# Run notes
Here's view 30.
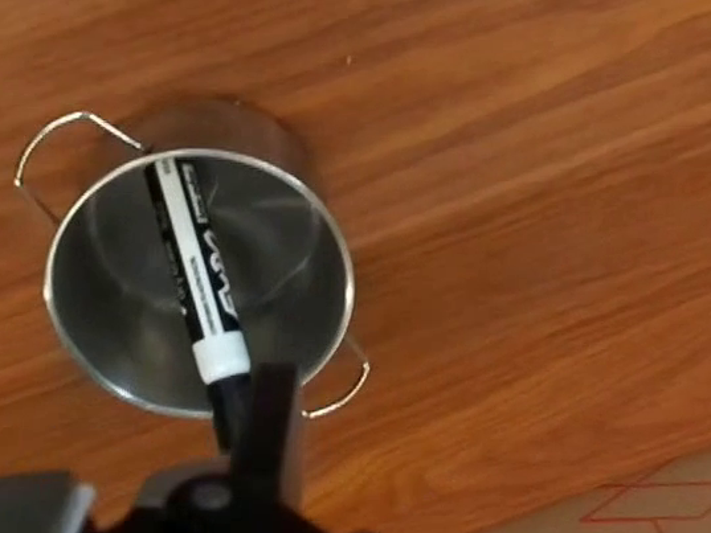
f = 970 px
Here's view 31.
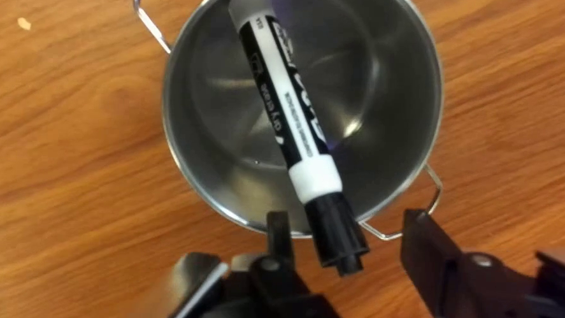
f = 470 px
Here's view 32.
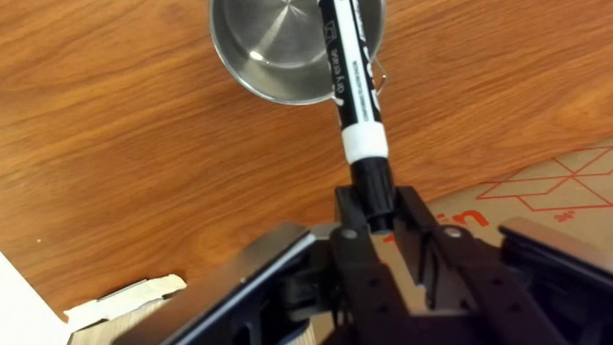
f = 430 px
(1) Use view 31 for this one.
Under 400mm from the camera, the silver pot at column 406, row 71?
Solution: yep
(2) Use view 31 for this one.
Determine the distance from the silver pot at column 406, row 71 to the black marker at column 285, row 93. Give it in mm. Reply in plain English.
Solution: Best guess: 50mm.
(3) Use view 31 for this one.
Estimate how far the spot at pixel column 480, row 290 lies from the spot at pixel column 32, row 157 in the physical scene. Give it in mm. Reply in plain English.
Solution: Roughly 201mm in a straight line.
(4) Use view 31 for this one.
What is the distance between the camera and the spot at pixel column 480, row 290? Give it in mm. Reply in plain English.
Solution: 101mm or so.
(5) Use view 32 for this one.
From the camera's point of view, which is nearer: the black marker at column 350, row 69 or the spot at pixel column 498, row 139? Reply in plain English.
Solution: The closer one is the black marker at column 350, row 69.
